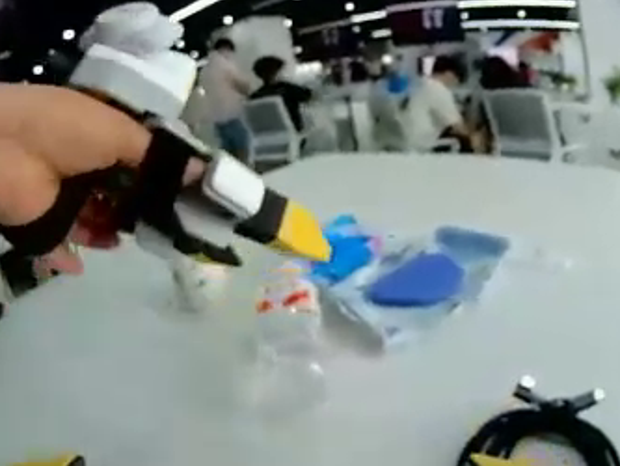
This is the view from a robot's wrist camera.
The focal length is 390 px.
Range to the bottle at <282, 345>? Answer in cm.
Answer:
Close to 27.4 cm.
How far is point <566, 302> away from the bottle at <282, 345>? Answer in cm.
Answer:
Just about 27.7 cm.
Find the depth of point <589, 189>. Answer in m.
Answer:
Maybe 0.634 m.
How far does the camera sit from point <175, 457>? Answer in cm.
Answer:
Roughly 22.4 cm from the viewpoint.
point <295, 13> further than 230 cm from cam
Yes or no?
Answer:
yes
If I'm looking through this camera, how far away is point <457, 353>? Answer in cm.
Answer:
28.9 cm, roughly.
